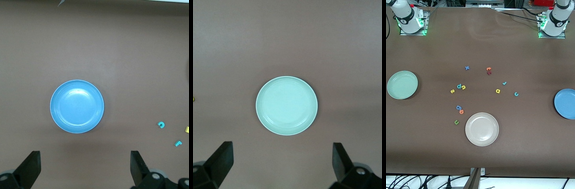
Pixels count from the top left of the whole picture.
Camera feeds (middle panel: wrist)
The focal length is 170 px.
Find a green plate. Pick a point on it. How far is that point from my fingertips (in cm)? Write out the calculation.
Where the fingertips would meet: pixel (284, 146), depth: about 16.4 cm
Green plate: pixel (286, 105), depth: about 56.3 cm
Forward = object depth - fingertip depth = 56.3 - 16.4 = 39.9 cm
Right of the fingertips: about -1.8 cm
Down from the fingertips: about 1.0 cm
Total distance = sqrt(forward^2 + right^2 + down^2) = sqrt(39.9^2 + (-1.8)^2 + 1.0^2) = 40.0 cm
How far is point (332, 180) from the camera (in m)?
0.619
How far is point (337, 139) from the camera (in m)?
0.590
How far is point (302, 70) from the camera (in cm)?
54.8
